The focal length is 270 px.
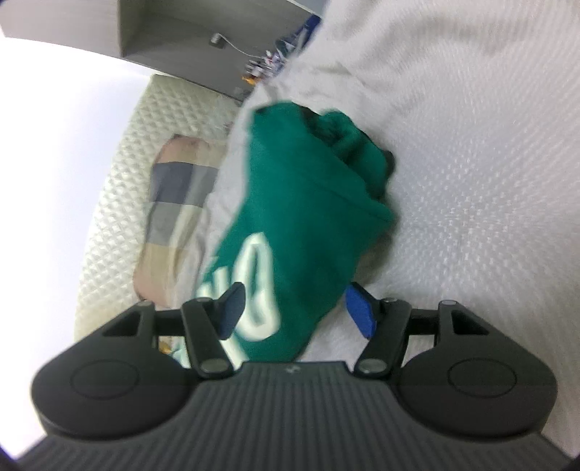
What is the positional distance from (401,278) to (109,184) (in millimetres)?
1274

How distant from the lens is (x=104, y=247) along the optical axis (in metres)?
1.000

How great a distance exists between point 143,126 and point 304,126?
1.228 m

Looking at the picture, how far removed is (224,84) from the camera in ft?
4.142

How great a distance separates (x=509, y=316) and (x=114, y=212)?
130.9 centimetres

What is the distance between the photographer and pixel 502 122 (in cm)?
10.9

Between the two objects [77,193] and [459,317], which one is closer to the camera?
[459,317]

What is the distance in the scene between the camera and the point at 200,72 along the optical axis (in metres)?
1.212

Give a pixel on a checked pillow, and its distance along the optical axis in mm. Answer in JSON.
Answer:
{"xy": [178, 202], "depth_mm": 1009}

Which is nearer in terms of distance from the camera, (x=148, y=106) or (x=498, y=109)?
(x=498, y=109)

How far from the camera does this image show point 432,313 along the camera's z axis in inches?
3.35

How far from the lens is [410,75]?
0.601 feet

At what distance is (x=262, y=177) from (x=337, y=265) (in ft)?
0.254

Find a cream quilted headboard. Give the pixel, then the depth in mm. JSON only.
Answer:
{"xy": [120, 180], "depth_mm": 1033}

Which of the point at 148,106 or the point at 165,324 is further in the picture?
the point at 148,106

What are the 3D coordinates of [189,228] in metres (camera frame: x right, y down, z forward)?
(-0.398, 0.012, 0.969)

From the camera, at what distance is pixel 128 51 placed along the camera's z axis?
103.4cm

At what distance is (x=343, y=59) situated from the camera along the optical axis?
258mm

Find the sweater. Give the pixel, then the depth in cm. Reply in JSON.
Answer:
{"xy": [304, 217], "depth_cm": 17.0}

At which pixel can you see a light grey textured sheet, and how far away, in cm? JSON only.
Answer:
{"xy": [471, 163], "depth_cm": 12.8}

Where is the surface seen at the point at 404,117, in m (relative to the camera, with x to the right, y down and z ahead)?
(0.086, -0.085, 0.187)
